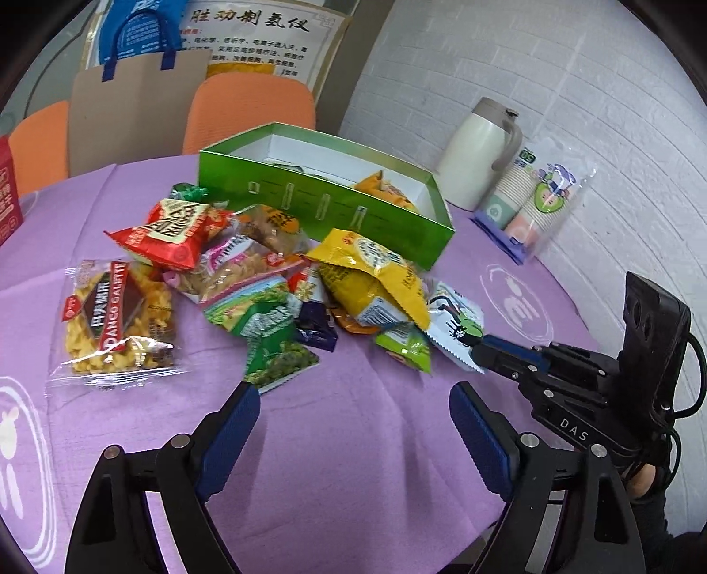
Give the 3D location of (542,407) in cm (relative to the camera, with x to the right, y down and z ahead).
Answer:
(11.3, 5.9, 12.8)

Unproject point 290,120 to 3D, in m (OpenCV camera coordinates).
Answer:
(-0.173, -0.510, 0.586)

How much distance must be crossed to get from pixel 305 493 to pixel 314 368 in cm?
8.3

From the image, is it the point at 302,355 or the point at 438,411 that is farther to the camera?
the point at 438,411

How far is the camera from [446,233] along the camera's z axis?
0.819 ft

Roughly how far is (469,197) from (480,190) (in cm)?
3.0

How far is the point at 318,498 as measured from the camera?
0.410ft

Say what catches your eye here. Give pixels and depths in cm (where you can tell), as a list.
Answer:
- cream thermos jug (481, 154): 43.5 cm
- green box (335, 207): 24.6 cm
- green packet (278, 358): 14.8 cm
- paper bag (136, 115)

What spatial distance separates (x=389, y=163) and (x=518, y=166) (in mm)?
263

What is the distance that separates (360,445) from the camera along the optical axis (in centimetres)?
15.5

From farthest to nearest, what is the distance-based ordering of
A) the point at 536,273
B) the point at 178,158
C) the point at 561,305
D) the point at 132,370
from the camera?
the point at 536,273 → the point at 561,305 → the point at 178,158 → the point at 132,370

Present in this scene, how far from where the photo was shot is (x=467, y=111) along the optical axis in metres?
0.515

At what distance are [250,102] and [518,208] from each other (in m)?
0.671

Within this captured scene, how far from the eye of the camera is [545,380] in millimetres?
139

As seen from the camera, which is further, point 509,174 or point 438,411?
point 509,174

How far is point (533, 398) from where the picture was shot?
13.9 cm

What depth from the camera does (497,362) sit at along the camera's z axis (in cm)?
17.3

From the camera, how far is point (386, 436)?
0.164m
